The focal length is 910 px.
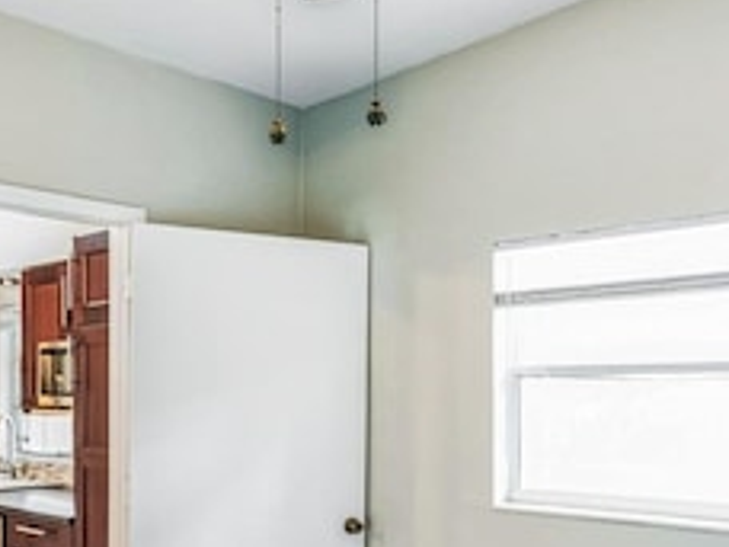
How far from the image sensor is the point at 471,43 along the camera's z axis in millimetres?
3314

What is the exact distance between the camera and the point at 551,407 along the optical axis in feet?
10.0

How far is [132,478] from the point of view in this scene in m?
3.11

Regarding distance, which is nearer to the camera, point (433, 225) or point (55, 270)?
point (433, 225)

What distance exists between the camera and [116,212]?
3301 mm

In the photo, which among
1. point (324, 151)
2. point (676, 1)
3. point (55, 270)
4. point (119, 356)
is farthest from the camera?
point (55, 270)

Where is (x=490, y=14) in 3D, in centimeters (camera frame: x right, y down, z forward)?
(42, -82, 308)

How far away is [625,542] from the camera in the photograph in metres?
2.62

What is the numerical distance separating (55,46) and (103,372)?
4.11 ft

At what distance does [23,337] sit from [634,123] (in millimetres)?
3776

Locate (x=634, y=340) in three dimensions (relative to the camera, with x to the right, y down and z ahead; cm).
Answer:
(87, 22, 285)

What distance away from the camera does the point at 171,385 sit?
10.5 ft

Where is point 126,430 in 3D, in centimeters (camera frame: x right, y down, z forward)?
(-81, 55, 315)

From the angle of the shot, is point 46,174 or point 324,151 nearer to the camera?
point 46,174

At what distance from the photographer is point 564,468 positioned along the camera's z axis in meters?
3.00

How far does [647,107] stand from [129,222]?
1796mm

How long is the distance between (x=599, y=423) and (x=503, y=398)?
0.35 metres

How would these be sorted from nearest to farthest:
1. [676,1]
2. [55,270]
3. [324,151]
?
[676,1], [324,151], [55,270]

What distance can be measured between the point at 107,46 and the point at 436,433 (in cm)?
177

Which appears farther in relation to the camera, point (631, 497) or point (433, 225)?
point (433, 225)

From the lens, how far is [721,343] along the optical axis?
2610 millimetres

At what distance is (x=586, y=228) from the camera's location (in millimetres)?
2884

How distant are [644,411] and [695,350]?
263 mm
